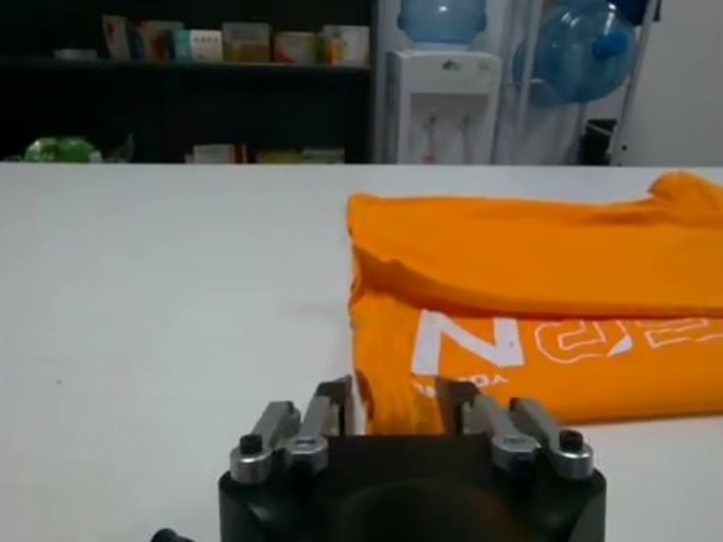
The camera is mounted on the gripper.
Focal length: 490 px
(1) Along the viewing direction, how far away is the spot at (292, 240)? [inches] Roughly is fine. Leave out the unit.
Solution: 16
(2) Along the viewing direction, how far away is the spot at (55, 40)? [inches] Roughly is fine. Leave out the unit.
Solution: 63
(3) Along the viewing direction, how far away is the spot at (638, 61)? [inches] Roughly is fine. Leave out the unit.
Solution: 55
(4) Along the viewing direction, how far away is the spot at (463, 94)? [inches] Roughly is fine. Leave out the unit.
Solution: 55
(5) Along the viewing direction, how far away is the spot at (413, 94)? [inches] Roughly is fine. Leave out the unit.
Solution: 54
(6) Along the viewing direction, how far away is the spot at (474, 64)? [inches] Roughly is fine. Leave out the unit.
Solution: 53
